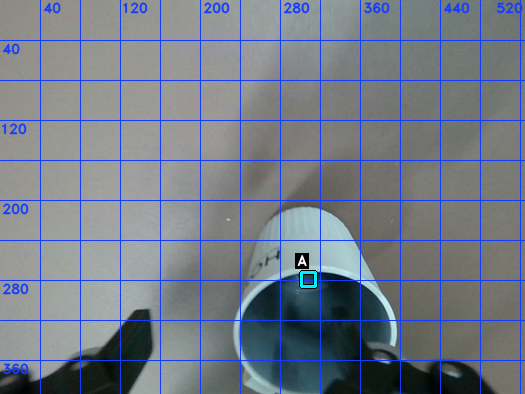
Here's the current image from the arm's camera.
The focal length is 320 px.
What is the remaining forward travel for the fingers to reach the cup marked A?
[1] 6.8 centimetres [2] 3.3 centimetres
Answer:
[1]
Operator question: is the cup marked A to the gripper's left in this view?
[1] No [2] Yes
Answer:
[1]
